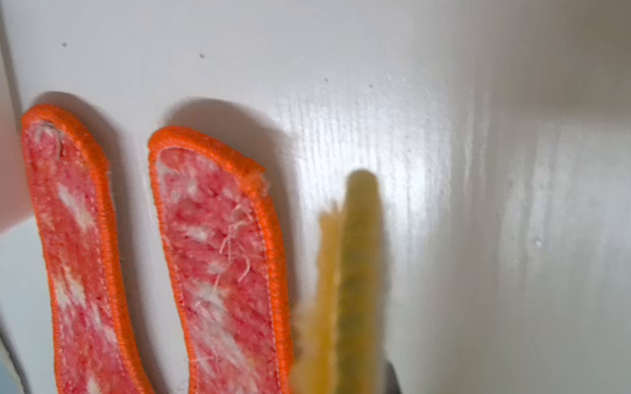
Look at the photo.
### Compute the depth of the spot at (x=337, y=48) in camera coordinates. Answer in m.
0.134 m

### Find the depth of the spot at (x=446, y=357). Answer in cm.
17.1 cm

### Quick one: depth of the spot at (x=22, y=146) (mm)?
223 mm

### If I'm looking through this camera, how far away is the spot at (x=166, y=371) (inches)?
10.1 in

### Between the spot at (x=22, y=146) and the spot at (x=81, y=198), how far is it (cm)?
4.2 cm

